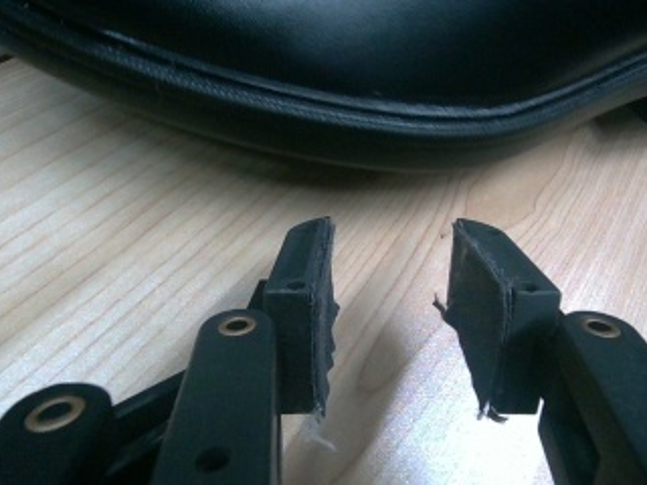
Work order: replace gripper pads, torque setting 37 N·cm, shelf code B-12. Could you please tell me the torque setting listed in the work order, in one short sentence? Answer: The torque setting listed is 37 N·cm.
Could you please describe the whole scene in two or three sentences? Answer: Two black gripper fingers with worn, frayed pads reach in from the bottom of the view, held open above a light wood-grain surface. Beyond them, a smooth black object with a curved, textured rim spans the top of the photo.
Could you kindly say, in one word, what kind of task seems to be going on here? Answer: Manipulation
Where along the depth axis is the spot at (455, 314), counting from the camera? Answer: 0.097 m
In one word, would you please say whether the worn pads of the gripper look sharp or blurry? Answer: Sharp
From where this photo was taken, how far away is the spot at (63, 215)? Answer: 0.127 m
